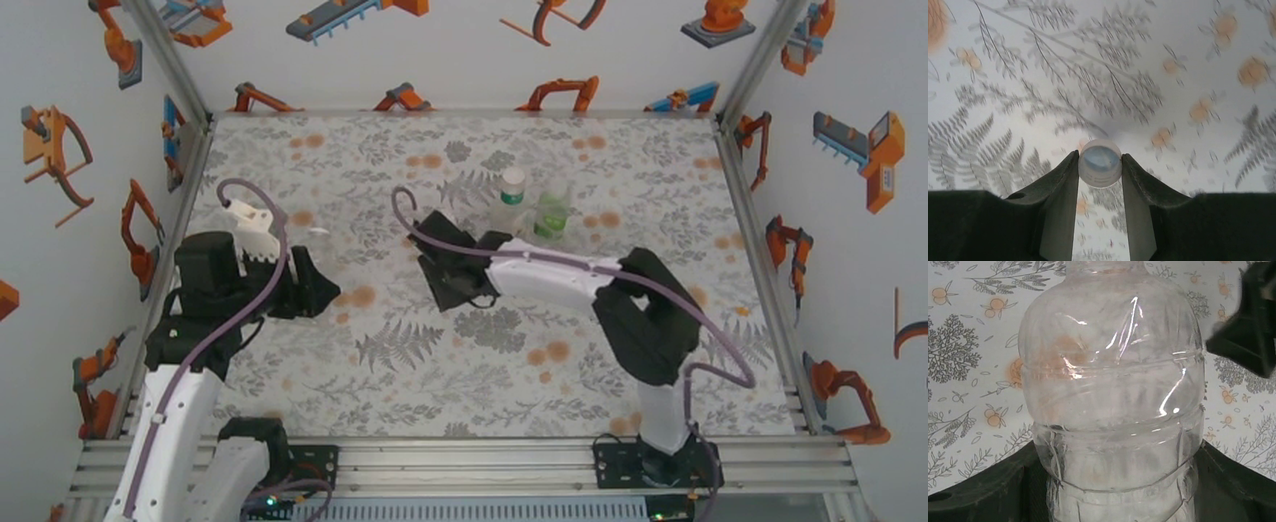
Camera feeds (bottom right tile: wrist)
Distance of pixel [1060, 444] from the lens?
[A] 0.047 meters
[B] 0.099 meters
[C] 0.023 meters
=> B
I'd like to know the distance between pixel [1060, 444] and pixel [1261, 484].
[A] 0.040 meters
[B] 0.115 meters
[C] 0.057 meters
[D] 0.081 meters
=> C
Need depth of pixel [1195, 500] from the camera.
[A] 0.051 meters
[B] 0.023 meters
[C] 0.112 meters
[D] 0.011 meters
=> C
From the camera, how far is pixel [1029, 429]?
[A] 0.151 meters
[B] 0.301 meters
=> B
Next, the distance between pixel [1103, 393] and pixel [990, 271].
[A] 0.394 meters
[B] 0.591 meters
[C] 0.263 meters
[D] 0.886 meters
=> C
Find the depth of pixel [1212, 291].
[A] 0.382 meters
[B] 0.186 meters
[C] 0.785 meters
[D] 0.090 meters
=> A
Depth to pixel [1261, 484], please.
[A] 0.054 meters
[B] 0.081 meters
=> B
